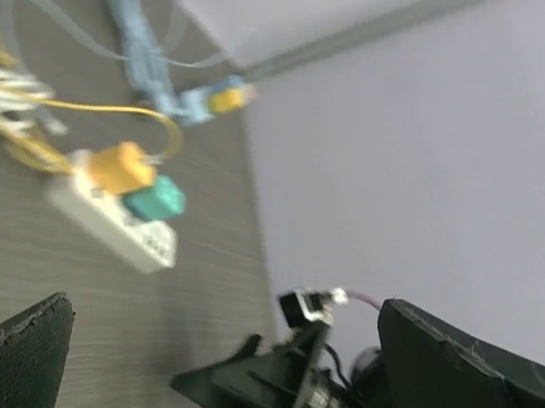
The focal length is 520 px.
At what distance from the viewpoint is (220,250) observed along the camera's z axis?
2.396 feet

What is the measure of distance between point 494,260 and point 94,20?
2.224 feet

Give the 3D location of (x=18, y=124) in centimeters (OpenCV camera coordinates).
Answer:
(-20.6, -6.4, 41.0)

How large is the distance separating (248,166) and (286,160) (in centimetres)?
10.8

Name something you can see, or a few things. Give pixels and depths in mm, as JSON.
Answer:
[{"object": "white strip", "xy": [118, 225], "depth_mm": 472}]

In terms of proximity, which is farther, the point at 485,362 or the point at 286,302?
the point at 286,302

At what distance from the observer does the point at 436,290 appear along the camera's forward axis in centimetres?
86.0

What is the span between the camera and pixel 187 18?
0.88 metres

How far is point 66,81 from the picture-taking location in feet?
1.63

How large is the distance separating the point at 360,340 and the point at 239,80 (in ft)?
1.58

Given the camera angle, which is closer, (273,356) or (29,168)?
(29,168)

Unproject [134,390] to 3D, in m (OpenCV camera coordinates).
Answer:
(-0.130, 0.176, 0.466)

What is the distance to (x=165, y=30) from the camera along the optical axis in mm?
772

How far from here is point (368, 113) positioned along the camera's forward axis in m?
0.98

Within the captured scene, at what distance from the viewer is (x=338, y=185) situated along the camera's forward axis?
0.97 m

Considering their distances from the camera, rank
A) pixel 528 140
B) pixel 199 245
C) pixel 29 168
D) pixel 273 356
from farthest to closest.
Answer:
pixel 528 140 > pixel 199 245 > pixel 273 356 > pixel 29 168

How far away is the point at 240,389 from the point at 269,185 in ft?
2.03

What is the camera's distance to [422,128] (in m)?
0.93
